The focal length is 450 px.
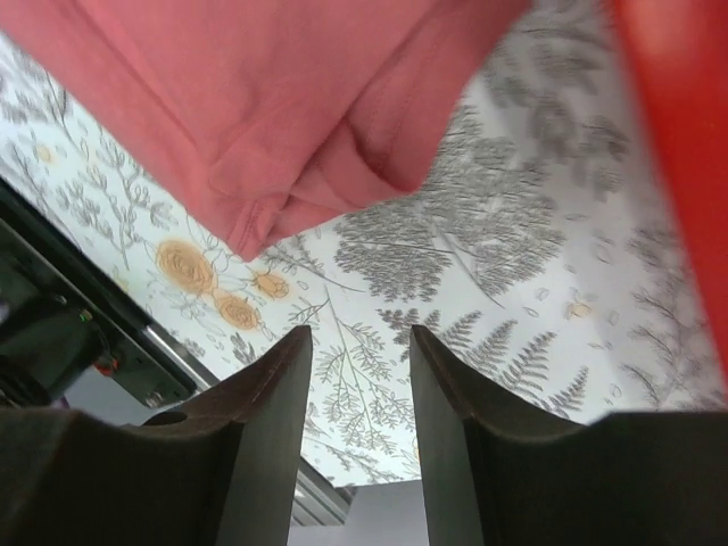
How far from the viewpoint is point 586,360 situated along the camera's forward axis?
0.740 ft

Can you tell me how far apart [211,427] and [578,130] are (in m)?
0.16

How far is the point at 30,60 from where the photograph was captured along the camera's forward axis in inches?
8.22

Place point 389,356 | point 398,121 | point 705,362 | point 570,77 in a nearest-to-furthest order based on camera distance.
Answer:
1. point 570,77
2. point 398,121
3. point 705,362
4. point 389,356

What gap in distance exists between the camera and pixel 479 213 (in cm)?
19.3

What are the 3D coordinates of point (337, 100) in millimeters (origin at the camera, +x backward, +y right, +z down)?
(-174, -11, -69)

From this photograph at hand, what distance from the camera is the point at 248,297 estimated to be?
0.27 meters

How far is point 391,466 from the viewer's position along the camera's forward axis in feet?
1.12

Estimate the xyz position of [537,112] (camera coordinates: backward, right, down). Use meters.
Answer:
(-0.162, 0.063, -0.060)

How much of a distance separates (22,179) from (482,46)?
0.27 m

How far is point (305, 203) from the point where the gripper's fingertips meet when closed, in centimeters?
7.9

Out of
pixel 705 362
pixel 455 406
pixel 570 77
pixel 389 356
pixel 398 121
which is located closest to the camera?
pixel 455 406

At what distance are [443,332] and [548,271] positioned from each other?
66 millimetres

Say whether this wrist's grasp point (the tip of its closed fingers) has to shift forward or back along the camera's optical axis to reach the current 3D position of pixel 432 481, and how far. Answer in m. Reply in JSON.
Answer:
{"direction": "back", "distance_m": 0.048}

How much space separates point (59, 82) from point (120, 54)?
0.03m

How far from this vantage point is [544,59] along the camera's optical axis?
151mm

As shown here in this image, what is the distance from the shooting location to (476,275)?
0.21 metres

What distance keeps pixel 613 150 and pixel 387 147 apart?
85 mm

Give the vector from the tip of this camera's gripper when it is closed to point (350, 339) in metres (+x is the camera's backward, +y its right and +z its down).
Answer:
(-0.116, -0.007, 0.017)

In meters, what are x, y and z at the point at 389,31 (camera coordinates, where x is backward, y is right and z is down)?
(-0.154, 0.009, -0.086)

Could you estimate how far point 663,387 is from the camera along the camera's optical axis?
222 millimetres

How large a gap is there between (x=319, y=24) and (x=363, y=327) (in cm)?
15.5

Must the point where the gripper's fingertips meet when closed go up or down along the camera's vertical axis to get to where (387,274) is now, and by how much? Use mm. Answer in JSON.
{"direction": "up", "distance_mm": 21}

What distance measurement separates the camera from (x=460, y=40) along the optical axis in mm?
152

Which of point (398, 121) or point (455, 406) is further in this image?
point (398, 121)

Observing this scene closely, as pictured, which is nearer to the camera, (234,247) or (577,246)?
(577,246)
